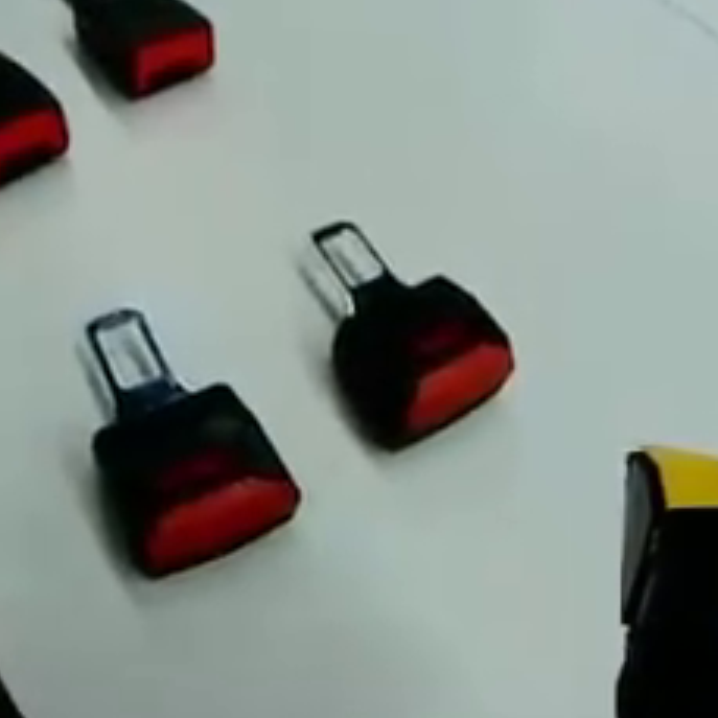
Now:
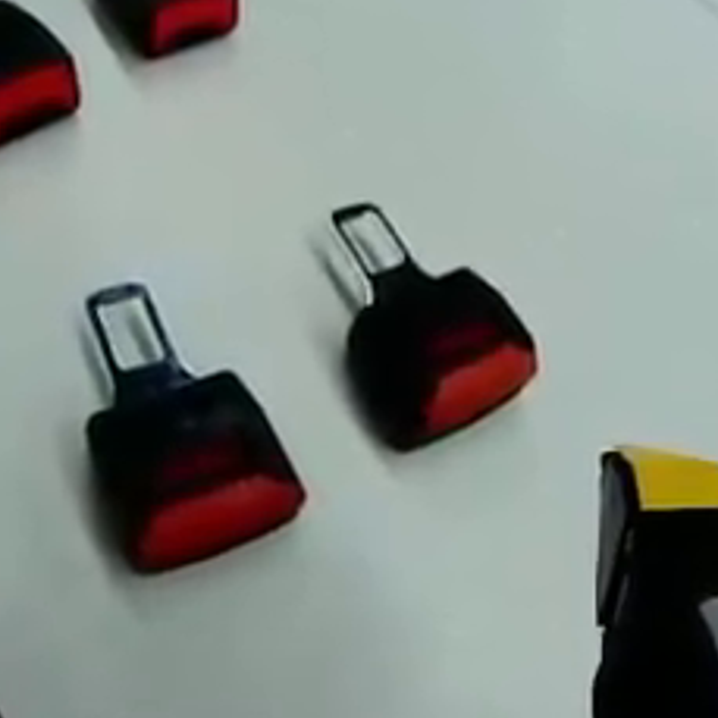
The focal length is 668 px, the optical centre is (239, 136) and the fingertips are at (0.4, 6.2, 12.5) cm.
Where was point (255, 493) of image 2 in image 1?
[252, 496]
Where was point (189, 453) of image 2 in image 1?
[189, 461]
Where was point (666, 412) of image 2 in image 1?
[646, 400]
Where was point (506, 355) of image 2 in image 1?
[482, 355]
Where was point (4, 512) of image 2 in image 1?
[20, 527]
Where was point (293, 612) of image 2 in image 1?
[294, 607]
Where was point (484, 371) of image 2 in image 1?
[461, 371]
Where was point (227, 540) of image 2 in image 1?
[229, 542]
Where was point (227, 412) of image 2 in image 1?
[223, 421]
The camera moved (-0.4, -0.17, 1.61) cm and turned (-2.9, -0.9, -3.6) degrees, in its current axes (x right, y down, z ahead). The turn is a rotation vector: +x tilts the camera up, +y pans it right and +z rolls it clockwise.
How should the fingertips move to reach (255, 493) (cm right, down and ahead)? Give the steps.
In image 1: (252, 496)
Lens distortion: large, but it has little effect on this depth
With the camera's turn undone = (252, 496) rotated by (2.9, 0.9, 3.6) degrees = (241, 454)
Shift in y = 454 − 493 = -39 px
Pixels from centre = 454 − 136 = 318 px
Depth = (focal length × move down − pixels from centre × move ahead) ÷ shift = (668 × (-0.17) − 318 × 1.61) ÷ (-39) = (-113.56 − 511.98) ÷ (-39) = -625.54 ÷ (-39) = 16.0 cm
Right of the camera ≈ 0.4 cm
Down from the camera ≈ 9.5 cm
Offset = (right, down, depth) − fingertips = (0.4, 9.5, 16.0) − (0.4, 6.2, 12.5) = (0.0, 3.3, 3.5) cm
Is that point where the fingertips would close? no
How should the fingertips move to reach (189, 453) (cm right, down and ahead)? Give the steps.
In image 1: (189, 461)
Lens distortion: too large to triangulate
Depth ≈ 16.2 cm
Right of the camera ≈ -1.3 cm
Down from the camera ≈ 8.4 cm
Offset = (right, down, depth) − fingertips = (-1.3, 8.4, 16.2) − (0.4, 6.2, 12.5) = (-1.7, 2.2, 3.7) cm
Is that point where the fingertips would close? no
